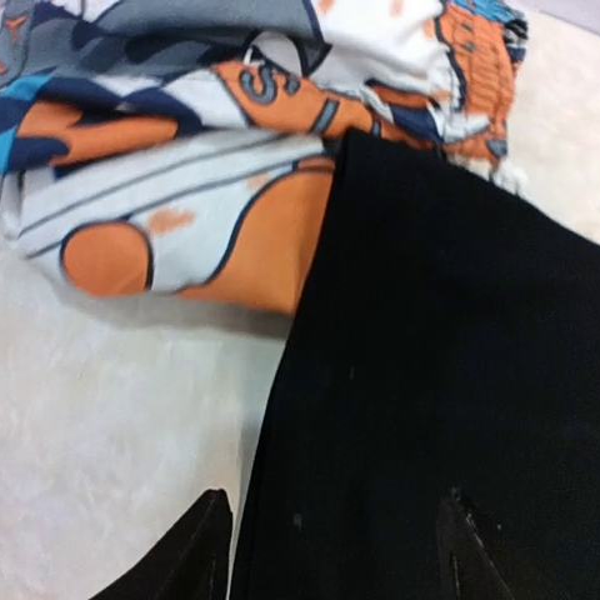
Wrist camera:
**Question:** State the lateral offset of the large plain black garment at 495,384 with respect to the gripper tips. [centimetres]
**Answer:** Right: 7.6 cm

**Question:** How far forward until the jaws are level with the large plain black garment at 495,384 (centimetres)?
**Answer:** Approximately 9.2 cm

